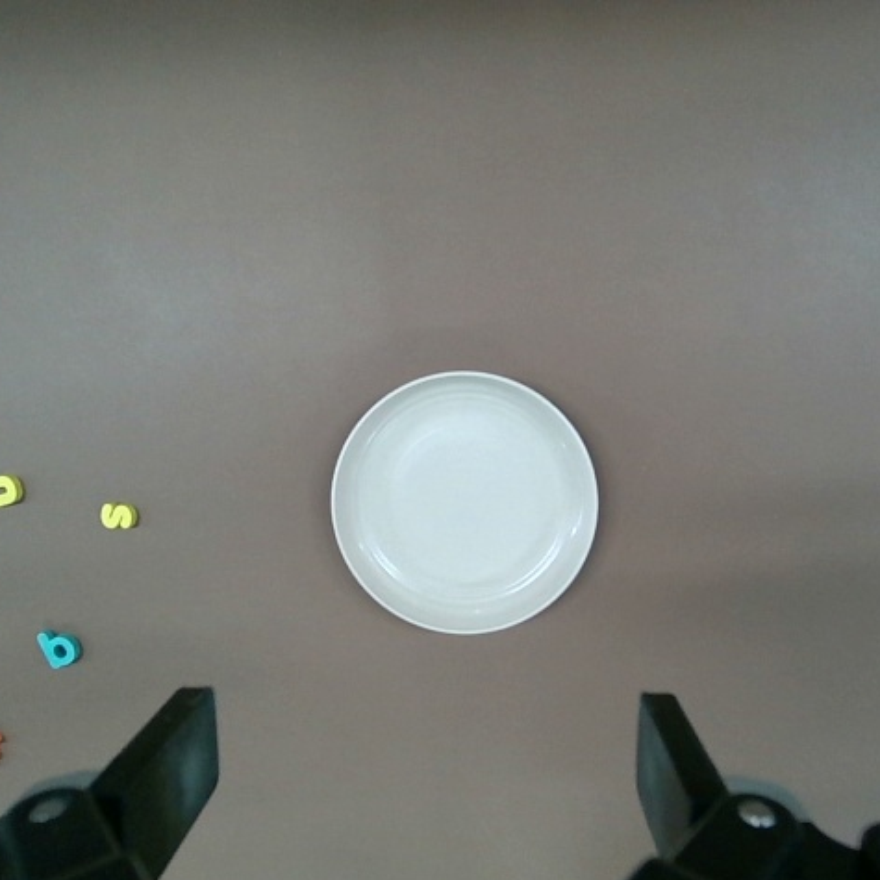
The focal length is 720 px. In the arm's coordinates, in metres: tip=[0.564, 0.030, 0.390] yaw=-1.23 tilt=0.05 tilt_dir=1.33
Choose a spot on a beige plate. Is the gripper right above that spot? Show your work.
Beige plate: pixel (465, 502)
Spot straight below the gripper: (483, 480)
Offset right in the picture ≈ -0.014 m
Offset up in the picture ≈ -0.017 m
Picture right, in the arm's axes = (cos(yaw), sin(yaw)) = (cos(-1.23), sin(-1.23)) = (0.334, -0.942)
Picture up, in the arm's axes = (-sin(yaw), cos(yaw)) = (0.942, 0.334)
Move = offset right * picture right + offset up * picture up = -0.014 * (0.334, -0.942) + (-0.017) * (0.942, 0.334) = (-0.021, 0.008) m
New position = tip + move = (0.564, 0.030) + (-0.021, 0.008) = (0.543, 0.038) m
Distance to move = sqrt((-0.021)^2 + 0.008^2) = 0.022 m
Lined up (within 0.02 m)? 0.022 >= 0.02, so no
